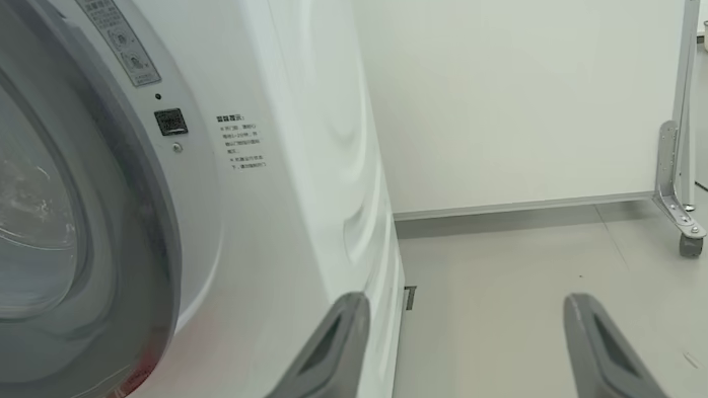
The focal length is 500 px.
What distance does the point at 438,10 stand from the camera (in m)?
1.013

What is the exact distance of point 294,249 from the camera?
1.624 ft

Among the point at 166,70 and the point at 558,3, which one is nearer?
the point at 166,70

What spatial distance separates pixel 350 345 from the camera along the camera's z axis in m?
0.097

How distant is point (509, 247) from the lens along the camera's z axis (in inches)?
44.33

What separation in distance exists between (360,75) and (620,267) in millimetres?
622

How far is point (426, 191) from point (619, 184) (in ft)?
1.443

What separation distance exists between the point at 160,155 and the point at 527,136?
2.601ft

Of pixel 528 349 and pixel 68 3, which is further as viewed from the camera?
pixel 528 349

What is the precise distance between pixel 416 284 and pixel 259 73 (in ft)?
2.365

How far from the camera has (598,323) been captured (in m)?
0.091

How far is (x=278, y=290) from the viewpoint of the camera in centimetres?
51.6

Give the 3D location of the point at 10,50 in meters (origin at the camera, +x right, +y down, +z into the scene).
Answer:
(-0.220, -0.093, 0.386)

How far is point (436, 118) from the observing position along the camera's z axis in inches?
43.16

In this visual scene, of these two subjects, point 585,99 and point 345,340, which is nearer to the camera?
point 345,340

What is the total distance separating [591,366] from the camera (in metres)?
0.081

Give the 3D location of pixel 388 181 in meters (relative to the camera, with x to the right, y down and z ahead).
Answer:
(0.079, -0.038, 1.174)

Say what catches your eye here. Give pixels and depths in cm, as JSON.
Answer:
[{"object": "wheeled panel stand", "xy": [686, 153], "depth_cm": 99.7}]
